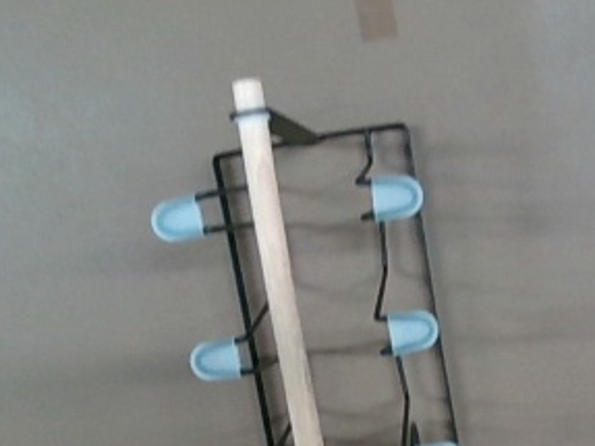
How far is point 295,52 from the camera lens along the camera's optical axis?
549 millimetres

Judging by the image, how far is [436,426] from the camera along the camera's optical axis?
54.0 cm

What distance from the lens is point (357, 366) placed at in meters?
0.549

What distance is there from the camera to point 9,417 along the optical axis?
0.597 metres

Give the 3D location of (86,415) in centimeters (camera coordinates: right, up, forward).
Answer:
(-15.0, -13.9, 58.7)

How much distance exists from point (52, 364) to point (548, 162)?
1.216ft

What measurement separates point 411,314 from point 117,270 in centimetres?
20.5

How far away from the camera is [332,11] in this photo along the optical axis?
54.4 cm

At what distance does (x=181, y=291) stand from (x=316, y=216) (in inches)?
4.23

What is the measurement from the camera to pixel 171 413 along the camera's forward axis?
1.887 ft

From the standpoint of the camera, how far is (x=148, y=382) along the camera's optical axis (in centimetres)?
57.7

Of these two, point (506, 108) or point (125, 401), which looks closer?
point (506, 108)

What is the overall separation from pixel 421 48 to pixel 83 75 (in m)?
0.225

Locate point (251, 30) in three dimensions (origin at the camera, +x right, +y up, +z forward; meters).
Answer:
(-0.027, 0.123, 0.554)

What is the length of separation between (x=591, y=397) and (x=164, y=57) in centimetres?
36.5

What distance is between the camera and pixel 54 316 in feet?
1.927

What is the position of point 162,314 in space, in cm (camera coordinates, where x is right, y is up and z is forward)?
(-9.2, -6.5, 57.3)

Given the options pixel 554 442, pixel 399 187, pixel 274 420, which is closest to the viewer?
pixel 399 187

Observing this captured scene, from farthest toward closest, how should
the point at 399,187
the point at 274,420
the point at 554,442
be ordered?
the point at 274,420 → the point at 554,442 → the point at 399,187

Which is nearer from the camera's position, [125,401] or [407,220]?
[407,220]

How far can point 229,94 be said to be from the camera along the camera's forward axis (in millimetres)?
559

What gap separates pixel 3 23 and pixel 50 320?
19.9 cm

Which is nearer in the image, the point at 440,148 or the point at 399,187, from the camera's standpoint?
the point at 399,187
